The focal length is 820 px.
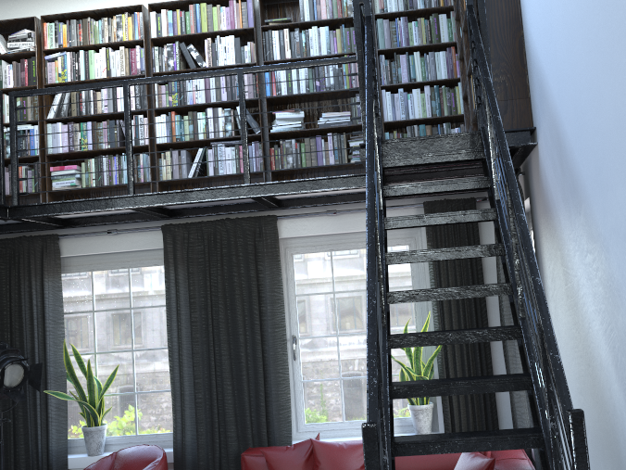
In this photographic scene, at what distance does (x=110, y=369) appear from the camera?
686cm

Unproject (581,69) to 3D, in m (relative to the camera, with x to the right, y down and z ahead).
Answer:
(1.02, -0.63, 3.05)

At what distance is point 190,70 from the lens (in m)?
6.51

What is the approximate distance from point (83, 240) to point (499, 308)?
3380 millimetres

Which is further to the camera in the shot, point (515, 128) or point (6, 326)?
point (6, 326)

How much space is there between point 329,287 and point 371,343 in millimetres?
4006

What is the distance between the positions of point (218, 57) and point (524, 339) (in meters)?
4.11

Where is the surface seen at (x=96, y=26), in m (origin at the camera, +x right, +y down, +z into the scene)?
(-1.75, -1.69, 6.65)

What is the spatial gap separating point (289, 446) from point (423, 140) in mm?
2709

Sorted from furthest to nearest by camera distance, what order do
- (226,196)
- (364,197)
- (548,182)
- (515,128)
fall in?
1. (364,197)
2. (226,196)
3. (515,128)
4. (548,182)

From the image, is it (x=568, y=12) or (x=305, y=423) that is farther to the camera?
(x=305, y=423)

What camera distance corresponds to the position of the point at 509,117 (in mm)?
4412

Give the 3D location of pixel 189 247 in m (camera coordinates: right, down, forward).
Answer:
(-0.98, 0.10, 6.57)

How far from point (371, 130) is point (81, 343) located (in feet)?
13.7

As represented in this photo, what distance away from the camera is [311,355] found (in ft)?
21.8

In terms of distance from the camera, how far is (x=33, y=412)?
664 centimetres

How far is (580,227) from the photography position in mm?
3369

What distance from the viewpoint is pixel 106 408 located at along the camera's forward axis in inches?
270

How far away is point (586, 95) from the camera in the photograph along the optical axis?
118 inches

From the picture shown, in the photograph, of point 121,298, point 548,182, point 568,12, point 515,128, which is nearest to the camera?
point 568,12

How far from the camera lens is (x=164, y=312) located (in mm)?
6832

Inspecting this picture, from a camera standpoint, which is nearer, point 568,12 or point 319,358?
point 568,12

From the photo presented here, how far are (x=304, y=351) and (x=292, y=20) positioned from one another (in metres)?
2.65
